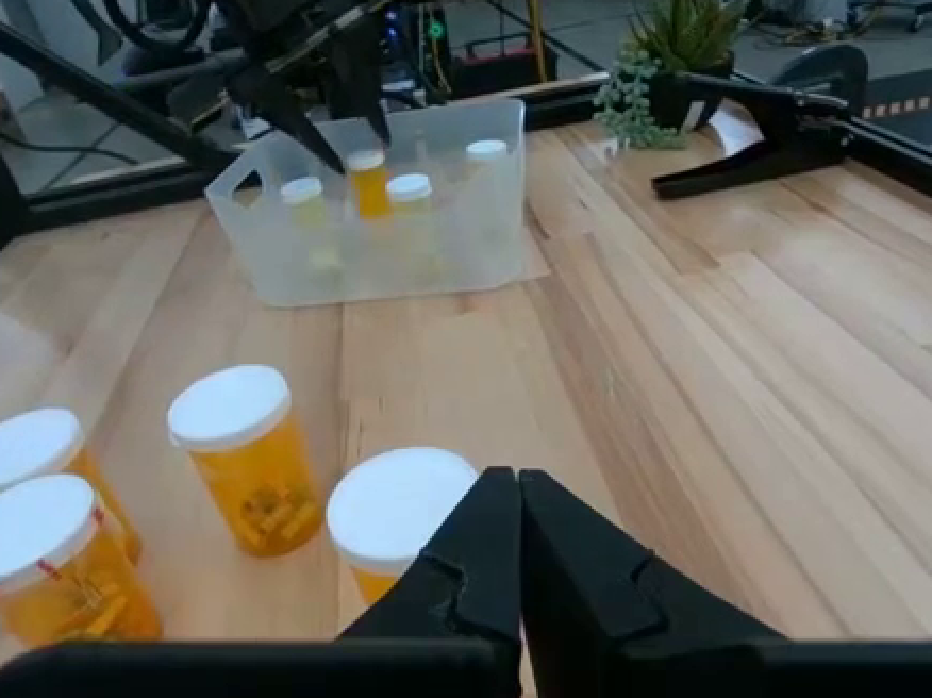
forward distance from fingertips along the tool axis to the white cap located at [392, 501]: 7.7 centimetres
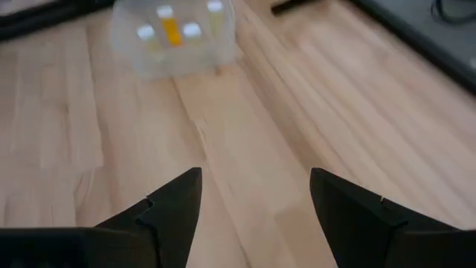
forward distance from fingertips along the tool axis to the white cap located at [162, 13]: 36.7 centimetres
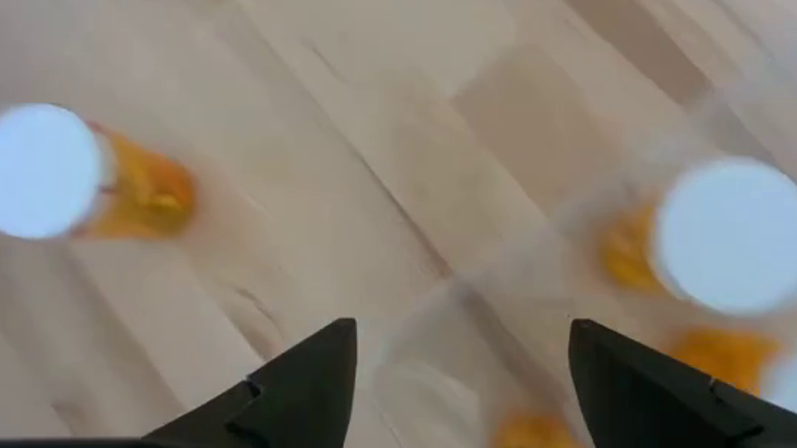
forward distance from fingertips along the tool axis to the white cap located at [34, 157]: 6.1 centimetres
